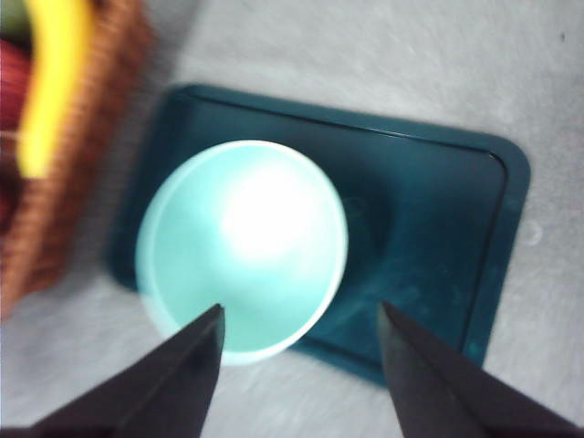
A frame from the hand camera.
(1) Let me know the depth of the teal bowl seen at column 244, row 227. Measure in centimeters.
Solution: Roughly 28.4cm.
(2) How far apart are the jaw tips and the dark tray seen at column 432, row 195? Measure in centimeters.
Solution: Distance is 16.2cm.
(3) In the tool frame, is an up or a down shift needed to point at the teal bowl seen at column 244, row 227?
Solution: It's down in the gripper's frame.
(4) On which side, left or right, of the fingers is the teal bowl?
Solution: Left for the teal bowl.
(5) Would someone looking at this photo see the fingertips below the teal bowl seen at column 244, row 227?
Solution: Yes.
